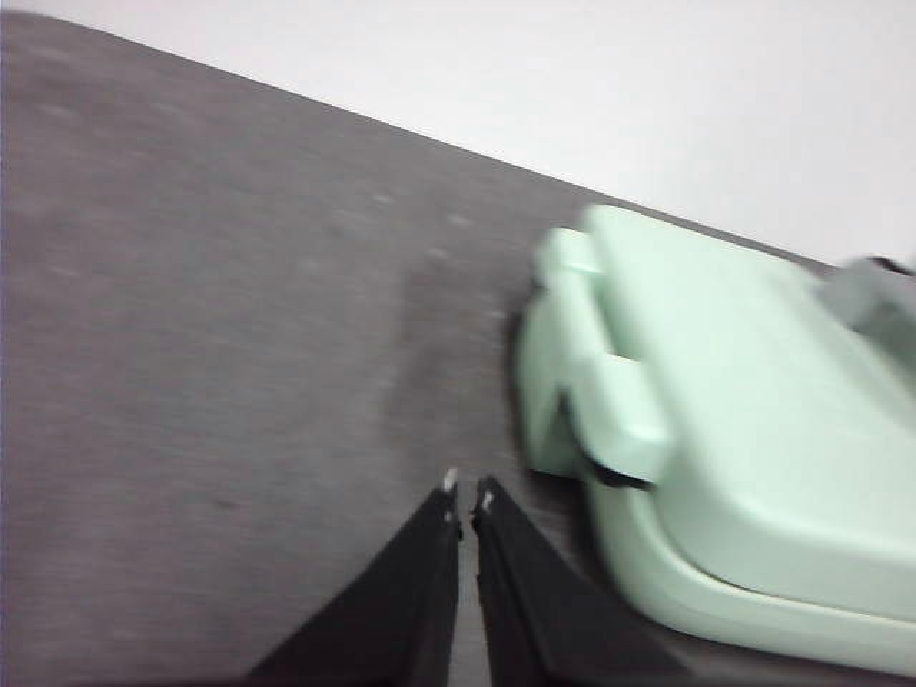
Q: Please find the distance between the lid near column 783, row 493 and the gripper's fingertips. Report lengths in cm.
A: 13.7 centimeters from the fingertips.
